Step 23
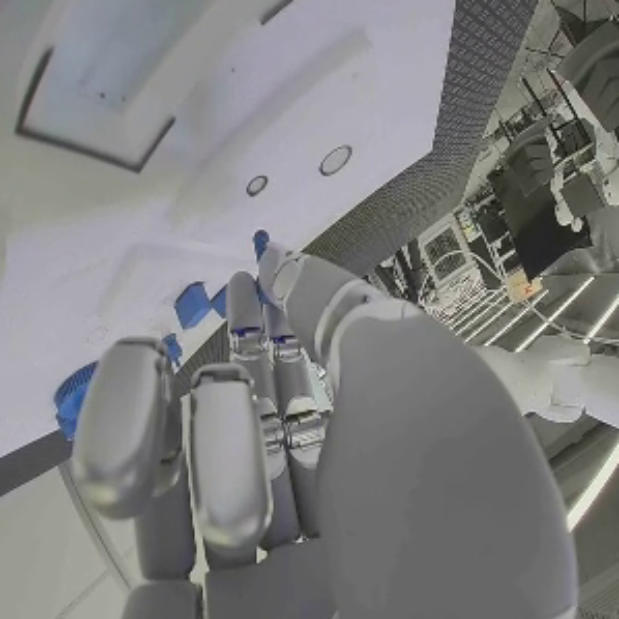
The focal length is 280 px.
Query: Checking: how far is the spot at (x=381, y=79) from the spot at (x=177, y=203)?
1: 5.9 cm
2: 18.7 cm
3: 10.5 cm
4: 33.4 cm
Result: 3
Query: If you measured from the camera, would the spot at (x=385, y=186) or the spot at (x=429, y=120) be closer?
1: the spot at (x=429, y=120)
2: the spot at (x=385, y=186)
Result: 1
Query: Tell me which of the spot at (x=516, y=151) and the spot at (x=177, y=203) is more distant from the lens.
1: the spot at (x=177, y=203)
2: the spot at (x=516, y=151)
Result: 2
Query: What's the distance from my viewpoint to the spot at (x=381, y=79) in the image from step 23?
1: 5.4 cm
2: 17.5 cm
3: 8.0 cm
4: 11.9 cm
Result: 4
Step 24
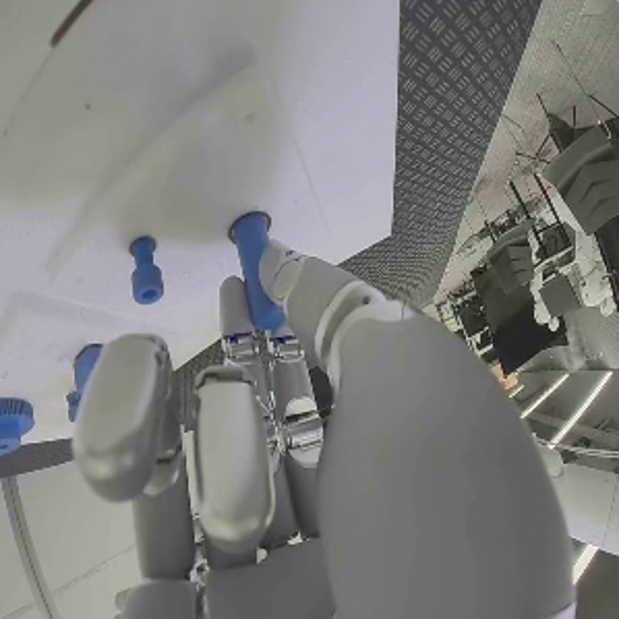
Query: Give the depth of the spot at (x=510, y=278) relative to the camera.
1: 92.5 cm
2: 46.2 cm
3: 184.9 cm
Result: 3
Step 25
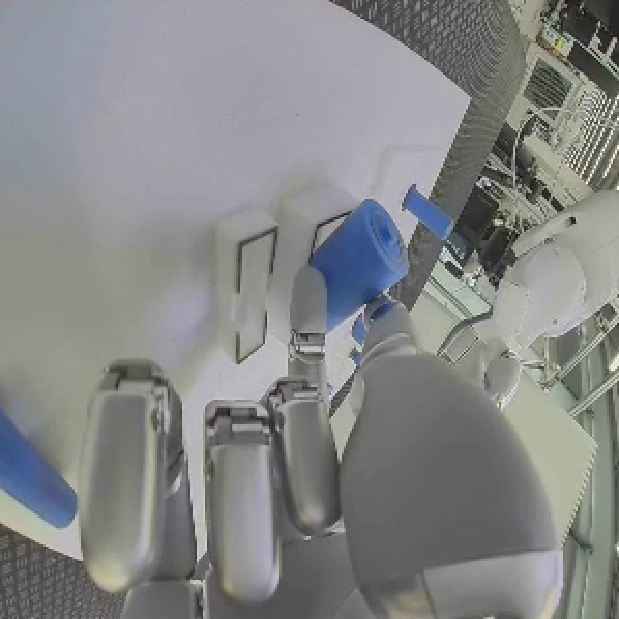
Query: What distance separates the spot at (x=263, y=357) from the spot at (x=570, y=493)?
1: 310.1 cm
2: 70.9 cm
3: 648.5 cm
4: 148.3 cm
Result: 4
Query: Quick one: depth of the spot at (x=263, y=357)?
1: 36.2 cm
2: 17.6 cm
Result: 2
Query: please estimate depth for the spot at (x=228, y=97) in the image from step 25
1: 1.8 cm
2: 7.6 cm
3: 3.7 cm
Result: 2
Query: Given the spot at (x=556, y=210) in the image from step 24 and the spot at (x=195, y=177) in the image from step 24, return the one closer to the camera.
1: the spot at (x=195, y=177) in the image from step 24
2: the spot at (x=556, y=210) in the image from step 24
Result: 1
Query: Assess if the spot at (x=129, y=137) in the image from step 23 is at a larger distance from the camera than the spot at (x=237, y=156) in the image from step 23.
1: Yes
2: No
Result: 2
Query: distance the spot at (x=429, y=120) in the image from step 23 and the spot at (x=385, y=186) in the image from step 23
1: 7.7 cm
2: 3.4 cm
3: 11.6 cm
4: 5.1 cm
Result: 1
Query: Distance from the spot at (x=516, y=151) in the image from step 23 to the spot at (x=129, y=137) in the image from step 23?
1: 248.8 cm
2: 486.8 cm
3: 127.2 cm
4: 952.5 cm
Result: 1
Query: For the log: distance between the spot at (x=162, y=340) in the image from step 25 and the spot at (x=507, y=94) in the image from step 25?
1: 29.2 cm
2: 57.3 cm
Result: 2
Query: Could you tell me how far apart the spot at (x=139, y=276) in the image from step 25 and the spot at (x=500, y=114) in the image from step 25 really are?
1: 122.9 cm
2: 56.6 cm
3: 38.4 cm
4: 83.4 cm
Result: 2
